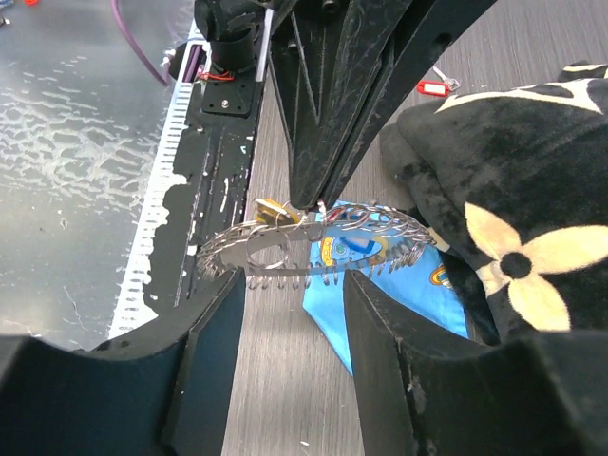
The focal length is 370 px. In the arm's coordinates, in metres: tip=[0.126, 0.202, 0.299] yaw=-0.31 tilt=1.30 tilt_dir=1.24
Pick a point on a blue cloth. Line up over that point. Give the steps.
Blue cloth: at (421, 285)
Where the gripper would land: (280, 355)
Offset right in the picture ≈ 0.166 m
Offset up in the picture ≈ 0.079 m
Picture right, in the arm's axes = (cos(yaw), sin(yaw)) = (cos(-0.31), sin(-0.31)) = (0.952, -0.305)
Picture up, in the arm's axes = (-sin(yaw), cos(yaw)) = (0.305, 0.952)
Move = offset right × picture right + offset up × picture up = 0.166 × (0.952, -0.305) + 0.079 × (0.305, 0.952) = (0.182, 0.025) m
Goal = tip + move = (0.126, 0.202) + (0.182, 0.025) = (0.308, 0.227) m
Distance to move = √(0.182² + 0.025²) = 0.184 m
Lined up before moving (within 0.02 m)? 0.184 ≥ 0.02, so no
